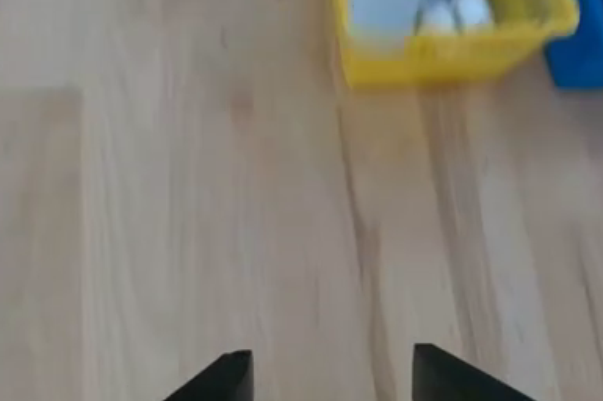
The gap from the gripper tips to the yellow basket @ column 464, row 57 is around 0.21 meters.
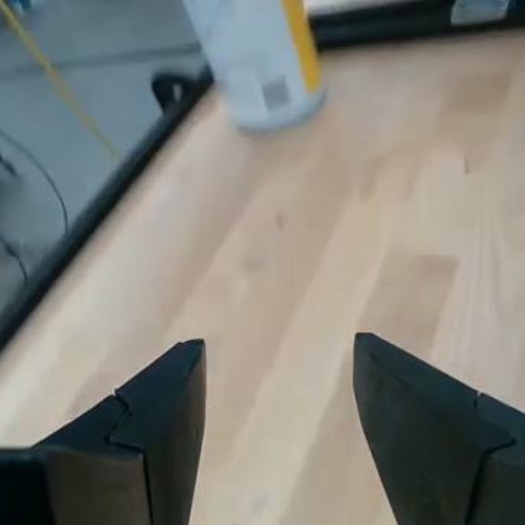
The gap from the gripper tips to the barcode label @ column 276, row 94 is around 0.40 meters.
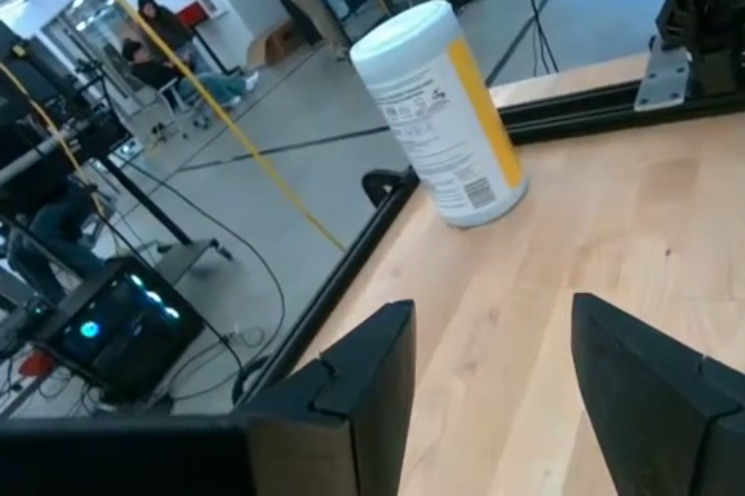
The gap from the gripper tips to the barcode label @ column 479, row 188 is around 0.40 meters.
